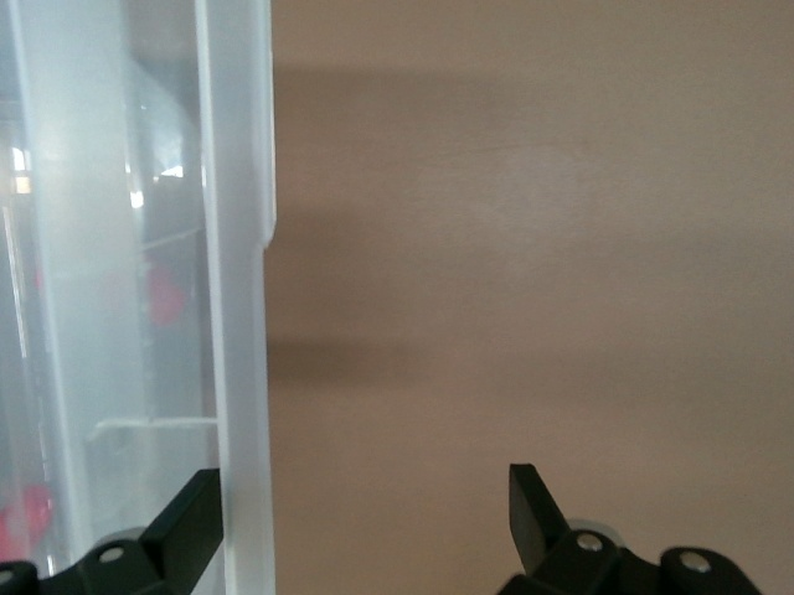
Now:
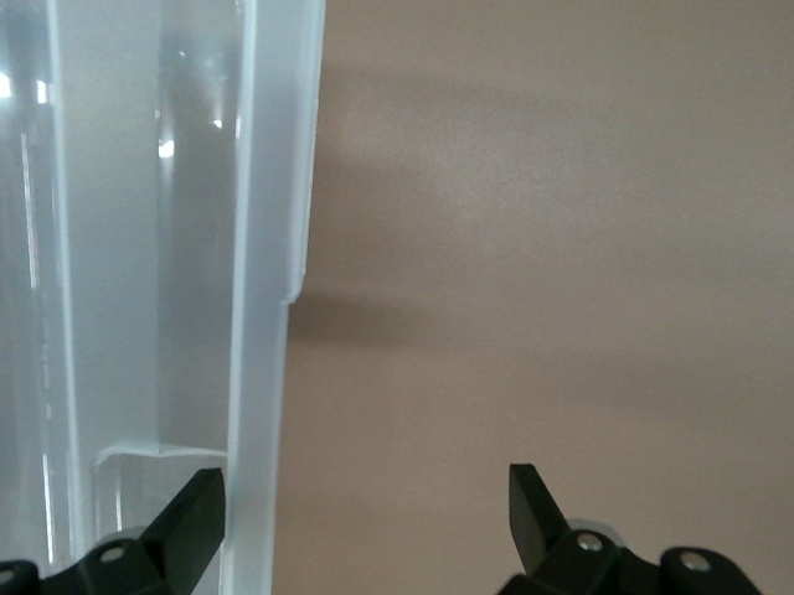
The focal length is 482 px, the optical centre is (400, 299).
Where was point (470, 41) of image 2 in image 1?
[710, 49]
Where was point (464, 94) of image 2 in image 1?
[705, 99]
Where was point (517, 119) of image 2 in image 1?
[755, 116]
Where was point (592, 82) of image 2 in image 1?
out of view
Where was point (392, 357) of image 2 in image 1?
[644, 354]
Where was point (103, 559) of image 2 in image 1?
on the gripper
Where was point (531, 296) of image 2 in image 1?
[771, 281]
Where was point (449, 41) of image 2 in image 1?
[691, 52]
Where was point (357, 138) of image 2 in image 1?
[610, 149]
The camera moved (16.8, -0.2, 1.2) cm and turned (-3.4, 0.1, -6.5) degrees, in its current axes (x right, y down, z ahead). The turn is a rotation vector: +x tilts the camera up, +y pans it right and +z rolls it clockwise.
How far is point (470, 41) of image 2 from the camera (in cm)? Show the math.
Same point in image 1: (710, 49)
Lens distortion: small
With the camera's turn undone = (710, 49) rotated by (3.4, -0.1, 6.5) degrees = (747, 50)
Disparity in x = 747 − 470 = 277 px
Pixels from centre = 747 − 400 = 347 px
Depth = (focal length × move right − pixels from centre × move ahead) / disparity = (482 × 16.8 − 347 × 1.2) / 277 = (8097.6 − 416.4) / 277 = 7681.2 / 277 = 27.7 cm
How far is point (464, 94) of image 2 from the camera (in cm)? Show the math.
Same point in image 1: (705, 99)
Lens distortion: small
With the camera's turn undone = (705, 99) rotated by (3.4, -0.1, 6.5) degrees = (734, 102)
Disparity in x = 734 − 464 = 270 px
Pixels from centre = 734 − 400 = 334 px
Depth = (focal length × move right − pixels from centre × move ahead) / disparity = (482 × 16.8 − 334 × 1.2) / 270 = (8097.6 − 400.8) / 270 = 7696.8 / 270 = 28.5 cm
